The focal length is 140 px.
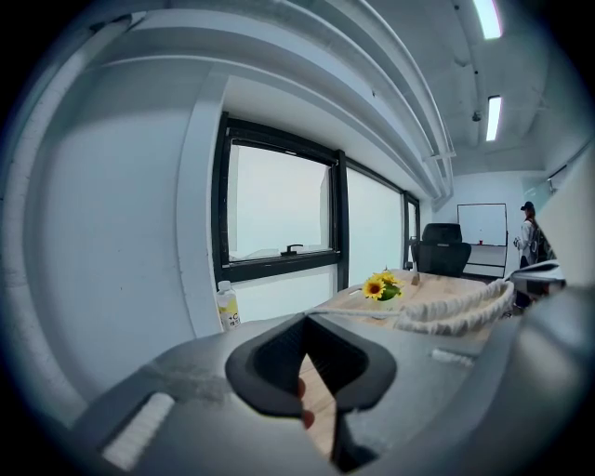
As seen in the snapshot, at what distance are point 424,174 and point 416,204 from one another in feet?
2.753

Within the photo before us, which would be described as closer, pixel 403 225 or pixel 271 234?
pixel 271 234

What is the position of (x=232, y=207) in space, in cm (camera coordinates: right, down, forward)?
(-38.9, -19.0, 74.0)

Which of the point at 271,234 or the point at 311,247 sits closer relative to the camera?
the point at 271,234

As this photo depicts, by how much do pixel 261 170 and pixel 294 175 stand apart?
237 millimetres

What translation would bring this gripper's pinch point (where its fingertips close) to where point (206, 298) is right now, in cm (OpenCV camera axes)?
(-30.6, 13.0, 26.6)

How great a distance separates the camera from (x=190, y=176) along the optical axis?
340mm

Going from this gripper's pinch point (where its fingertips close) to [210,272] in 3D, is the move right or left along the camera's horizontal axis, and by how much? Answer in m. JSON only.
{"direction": "left", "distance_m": 0.291}

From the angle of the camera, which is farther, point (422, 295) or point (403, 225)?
point (403, 225)

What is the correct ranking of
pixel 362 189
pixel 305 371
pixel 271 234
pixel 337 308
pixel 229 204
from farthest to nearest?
pixel 362 189 > pixel 271 234 > pixel 229 204 > pixel 337 308 > pixel 305 371

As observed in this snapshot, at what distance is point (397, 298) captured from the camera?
0.622m

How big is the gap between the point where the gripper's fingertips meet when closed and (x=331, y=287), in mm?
1133

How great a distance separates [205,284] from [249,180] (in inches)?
25.37

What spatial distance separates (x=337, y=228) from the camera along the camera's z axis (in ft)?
3.612

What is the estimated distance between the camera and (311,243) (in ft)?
3.463

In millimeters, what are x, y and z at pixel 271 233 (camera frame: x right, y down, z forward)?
(-193, -46, 880)

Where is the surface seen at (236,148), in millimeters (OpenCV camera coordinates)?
(-391, -561, 713)

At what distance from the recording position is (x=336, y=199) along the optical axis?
3.546 ft

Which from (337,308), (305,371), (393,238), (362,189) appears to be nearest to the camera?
(305,371)

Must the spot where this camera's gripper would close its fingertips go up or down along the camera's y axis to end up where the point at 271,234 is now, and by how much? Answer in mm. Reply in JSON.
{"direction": "up", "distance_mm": 94}

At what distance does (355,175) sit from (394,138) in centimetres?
57.4

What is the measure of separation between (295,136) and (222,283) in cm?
99.6

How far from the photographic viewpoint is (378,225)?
156.3cm

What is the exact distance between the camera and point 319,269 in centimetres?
106.9

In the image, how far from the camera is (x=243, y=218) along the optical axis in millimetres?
780

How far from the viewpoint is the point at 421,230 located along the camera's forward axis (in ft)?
8.098

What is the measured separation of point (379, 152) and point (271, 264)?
125.3cm
